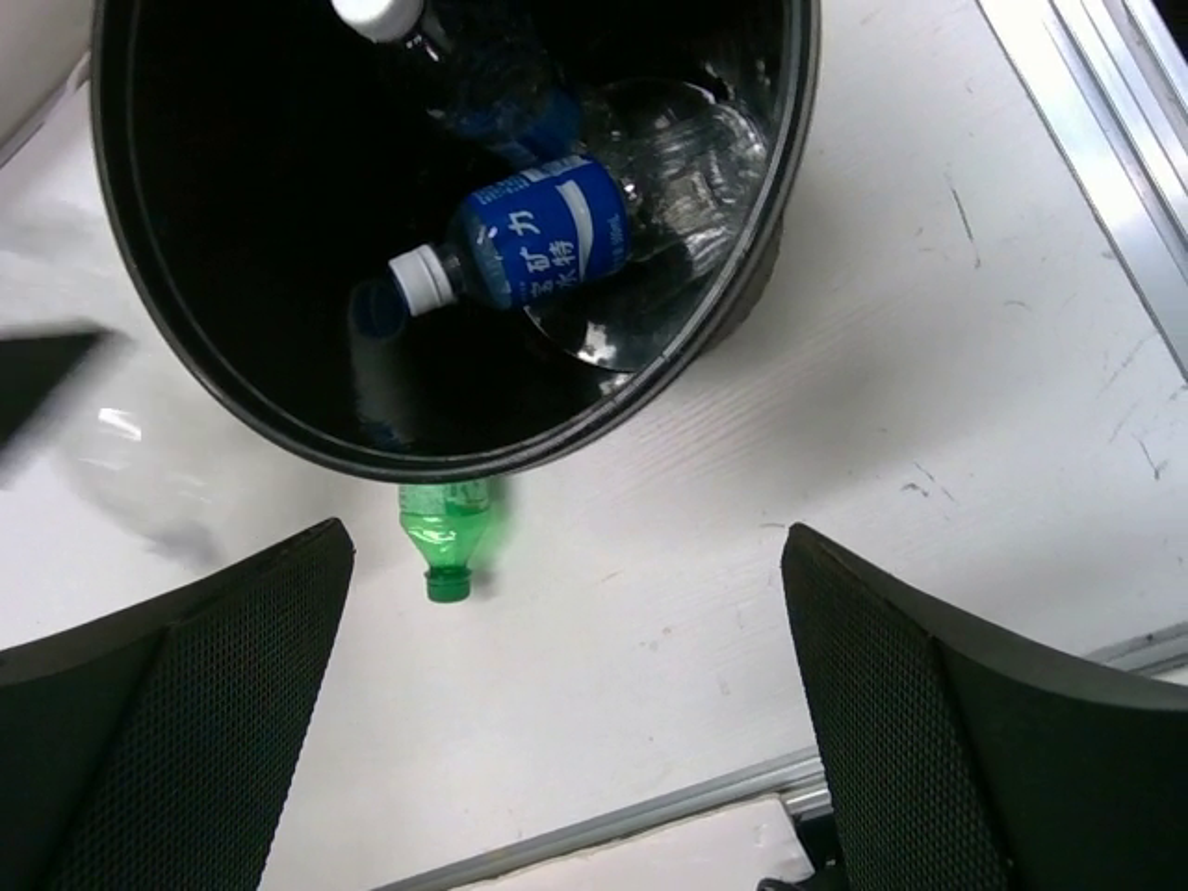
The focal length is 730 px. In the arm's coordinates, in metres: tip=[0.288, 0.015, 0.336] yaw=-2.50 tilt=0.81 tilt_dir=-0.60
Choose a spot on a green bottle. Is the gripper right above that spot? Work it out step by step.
Green bottle: at (442, 518)
Going straight down, the gripper lands at: (752, 421)
Gap right in the image ≈ -0.193 m
Gap up in the image ≈ -0.067 m
Image right, in the arm's axes = (cos(yaw), sin(yaw)) = (cos(-2.50), sin(-2.50)) = (-0.801, -0.598)
Image up, in the arm's axes = (-sin(yaw), cos(yaw)) = (0.598, -0.801)
Move = gap right · image right + gap up · image up = -0.193 · (-0.801, -0.598) + (-0.067) · (0.598, -0.801) = (0.115, 0.169) m
Goal = tip + move = (0.288, 0.015) + (0.115, 0.169) = (0.403, 0.184) m
Distance to move = √(0.115² + 0.169²) = 0.204 m
Lined up (within 0.02 m)? 0.204 ≥ 0.02, so no
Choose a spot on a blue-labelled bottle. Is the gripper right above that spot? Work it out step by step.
Blue-labelled bottle: at (472, 60)
Going straight down, the gripper lands at: (752, 421)
Gap right in the image ≈ -0.098 m
Gap up in the image ≈ 0.161 m
Image right, in the arm's axes = (cos(yaw), sin(yaw)) = (cos(-2.50), sin(-2.50)) = (-0.801, -0.598)
Image up, in the arm's axes = (-sin(yaw), cos(yaw)) = (0.598, -0.801)
Move = gap right · image right + gap up · image up = -0.098 · (-0.801, -0.598) + 0.161 · (0.598, -0.801) = (0.175, -0.070) m
Goal = tip + move = (0.288, 0.015) + (0.175, -0.070) = (0.463, -0.055) m
Distance to move = √(0.175² + (-0.070)²) = 0.188 m
Lined up (within 0.02 m)? 0.188 ≥ 0.02, so no
